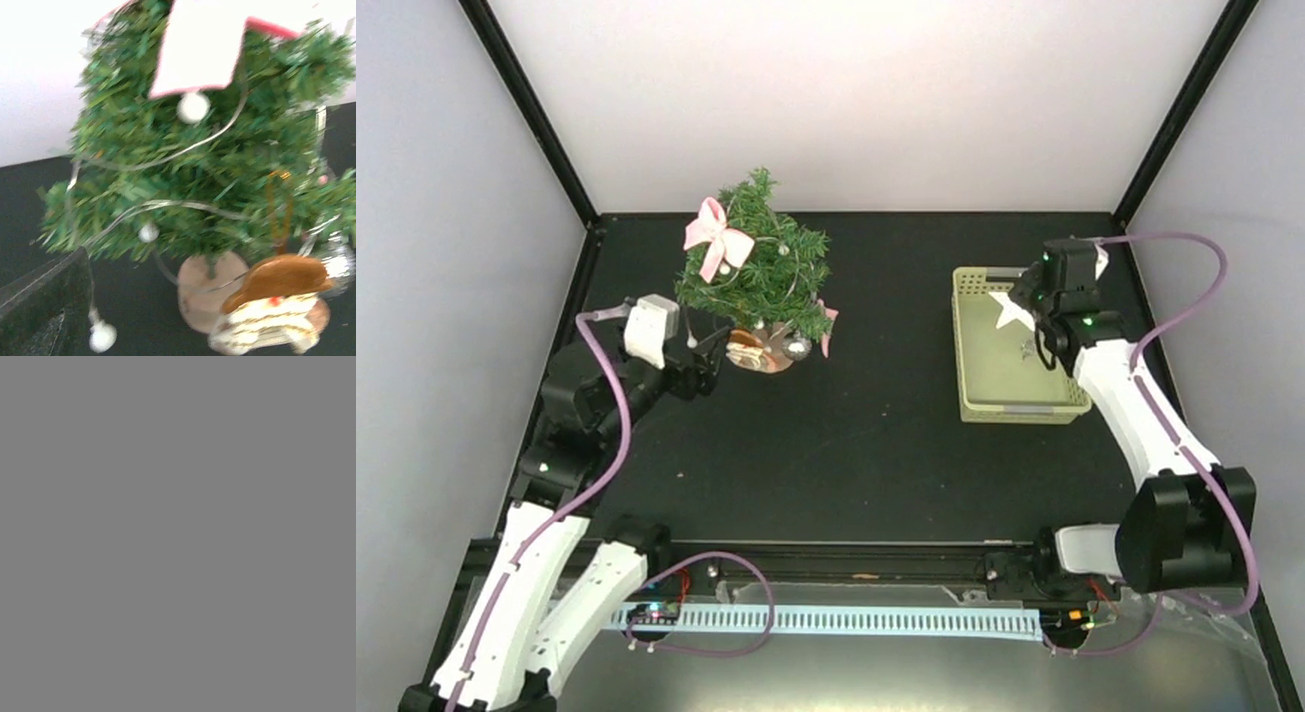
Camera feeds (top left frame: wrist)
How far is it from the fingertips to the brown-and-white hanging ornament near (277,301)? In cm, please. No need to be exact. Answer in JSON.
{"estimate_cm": 10}
